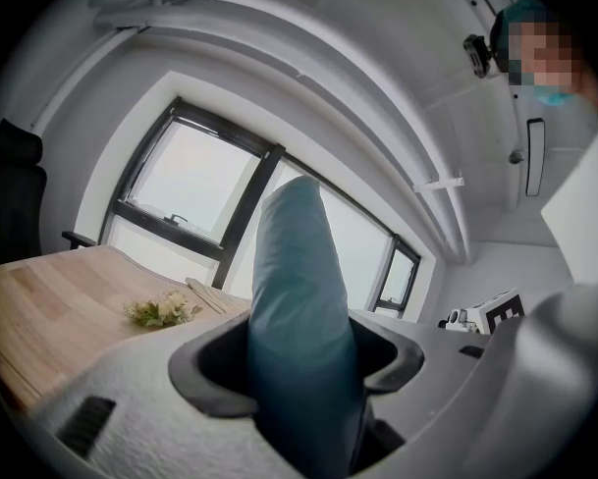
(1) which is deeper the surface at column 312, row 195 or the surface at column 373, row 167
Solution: surface at column 373, row 167
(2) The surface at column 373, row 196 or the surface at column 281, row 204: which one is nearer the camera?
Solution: surface at column 281, row 204
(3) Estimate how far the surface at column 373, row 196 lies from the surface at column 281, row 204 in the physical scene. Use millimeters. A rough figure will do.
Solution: 1292
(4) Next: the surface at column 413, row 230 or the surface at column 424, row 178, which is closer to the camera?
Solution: surface at column 424, row 178
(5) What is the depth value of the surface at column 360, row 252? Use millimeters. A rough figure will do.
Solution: 1554
